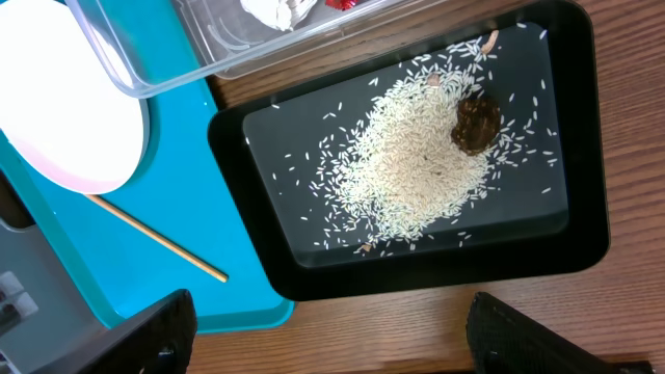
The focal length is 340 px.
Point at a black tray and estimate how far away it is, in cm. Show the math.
Location: (538, 238)
Edges: (252, 239), (598, 122)
Span in pixels = √((598 - 252)² + (239 - 122)²) = 365 px
Physical span ≈ 27.7 cm
Distance from the camera = focal length × physical span / span in pixels = 340 × 27.7 / 365 = 25.8 cm
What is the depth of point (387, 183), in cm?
29.5
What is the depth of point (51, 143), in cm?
37.3
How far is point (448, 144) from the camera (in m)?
0.27
